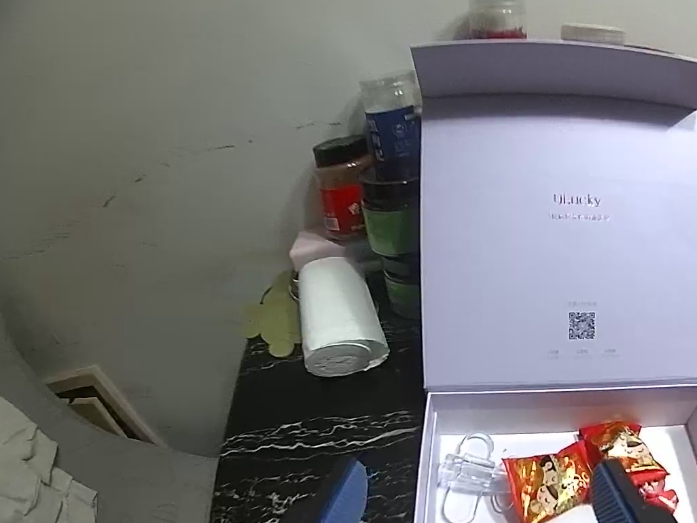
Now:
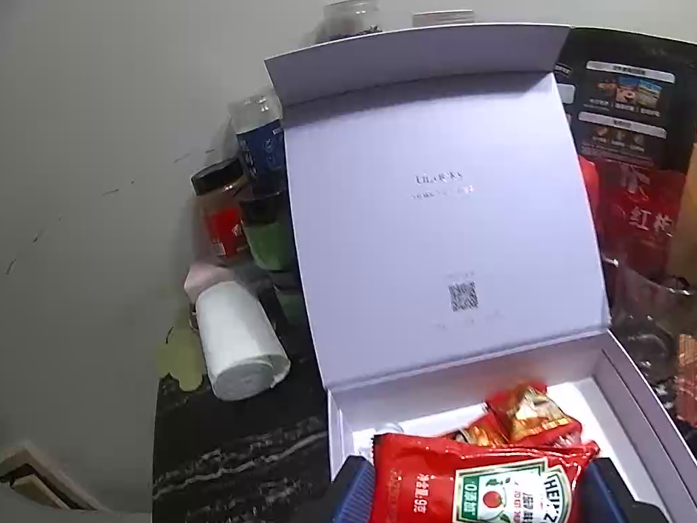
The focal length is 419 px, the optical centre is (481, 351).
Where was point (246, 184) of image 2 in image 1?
[370, 165]
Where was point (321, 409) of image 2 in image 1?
[415, 406]
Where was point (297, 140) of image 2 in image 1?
[435, 134]
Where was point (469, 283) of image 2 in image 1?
[589, 313]
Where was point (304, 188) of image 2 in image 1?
[437, 186]
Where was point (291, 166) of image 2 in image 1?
[425, 159]
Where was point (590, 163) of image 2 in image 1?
out of view
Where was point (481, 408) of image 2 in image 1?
[573, 437]
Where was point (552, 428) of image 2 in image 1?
[639, 471]
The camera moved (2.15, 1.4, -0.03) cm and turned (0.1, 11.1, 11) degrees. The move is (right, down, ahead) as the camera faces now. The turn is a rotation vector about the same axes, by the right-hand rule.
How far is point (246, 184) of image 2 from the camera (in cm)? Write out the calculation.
Same point in image 1: (370, 165)
Lens distortion: too large to triangulate
Depth ≈ 34.6 cm
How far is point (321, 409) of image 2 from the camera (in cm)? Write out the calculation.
Same point in image 1: (415, 406)
Lens distortion: too large to triangulate
Depth ≈ 35.3 cm
